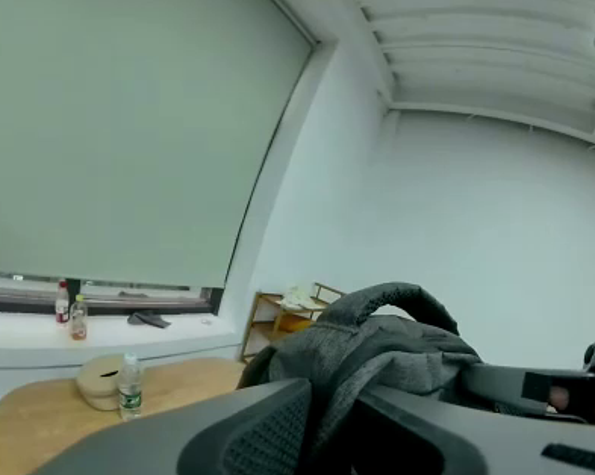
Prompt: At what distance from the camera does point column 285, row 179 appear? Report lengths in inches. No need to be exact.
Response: 67 inches

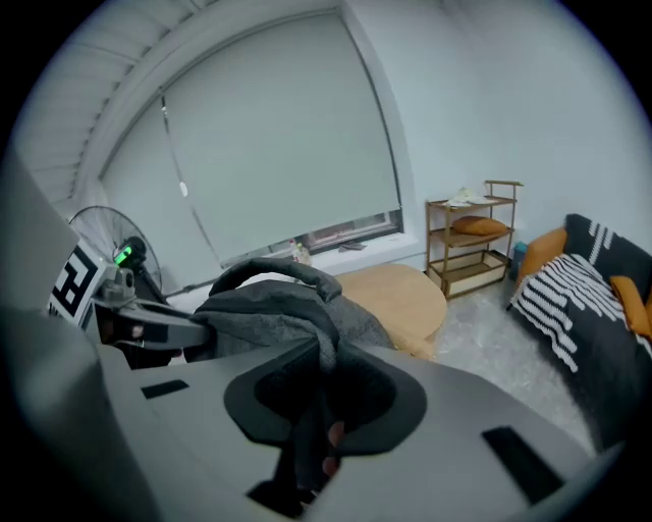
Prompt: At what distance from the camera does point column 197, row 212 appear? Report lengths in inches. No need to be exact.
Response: 52 inches

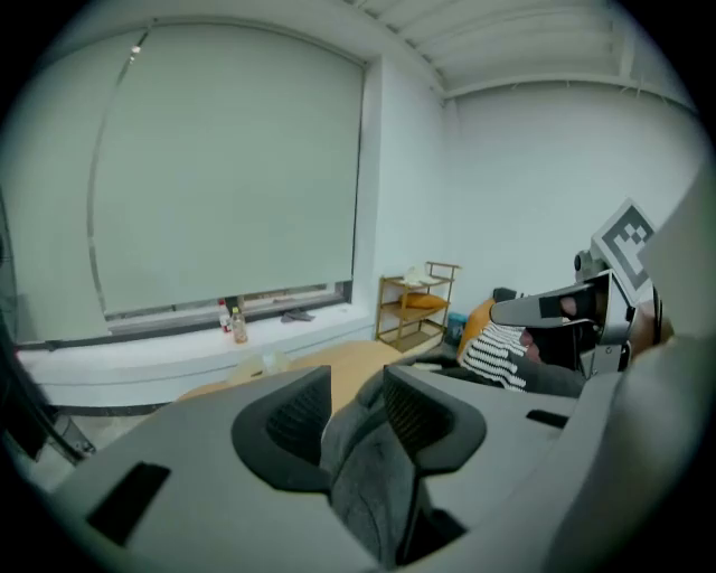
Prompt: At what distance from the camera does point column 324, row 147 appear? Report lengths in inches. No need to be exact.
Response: 44 inches

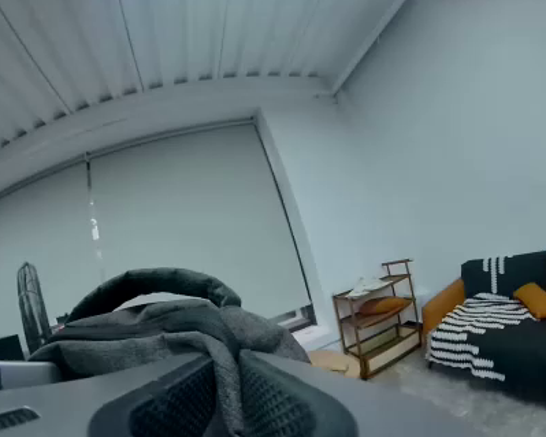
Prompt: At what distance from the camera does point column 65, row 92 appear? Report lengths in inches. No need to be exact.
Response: 52 inches

